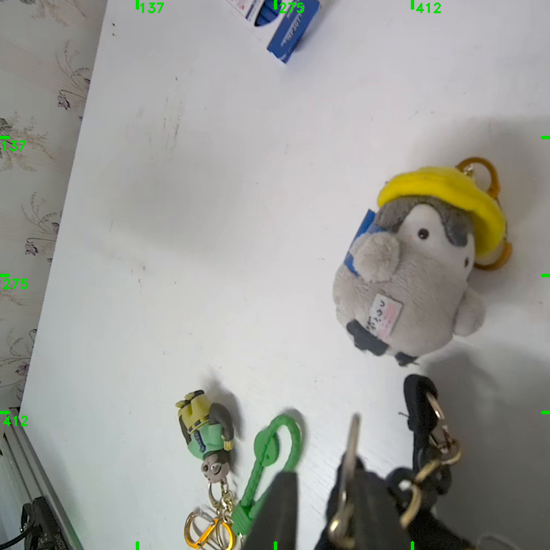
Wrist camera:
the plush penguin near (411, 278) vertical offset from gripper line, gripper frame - up by 0.026 m
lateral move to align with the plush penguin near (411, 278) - right by 0.034 m
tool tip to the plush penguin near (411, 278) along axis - 0.064 m
